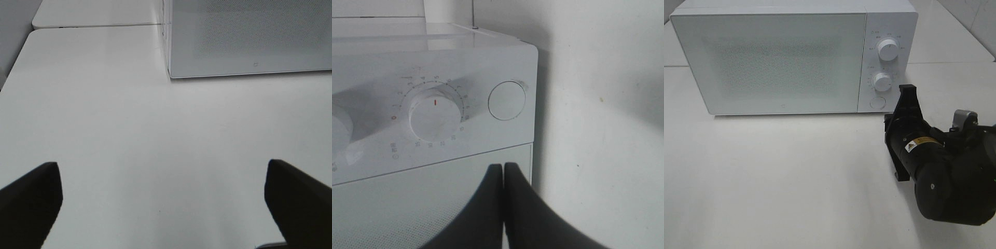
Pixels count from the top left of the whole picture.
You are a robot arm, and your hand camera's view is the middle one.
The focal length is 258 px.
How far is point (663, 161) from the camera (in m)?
0.14
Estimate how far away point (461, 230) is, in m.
0.07
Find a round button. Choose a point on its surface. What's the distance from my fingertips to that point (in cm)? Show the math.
Where the fingertips would meet: pixel (498, 182), depth ≈ 12.0 cm
Round button: pixel (508, 100), depth ≈ 22.1 cm
Forward = object depth − fingertip depth = 22.1 − 12.0 = 10.1 cm
Right of the fingertips ≈ 0.8 cm
Down from the fingertips ≈ -4.4 cm
Distance = √(forward² + right² + down²) = √(10.1² + 0.8² + (-4.4)²) = 11.0 cm
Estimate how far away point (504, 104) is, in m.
0.22
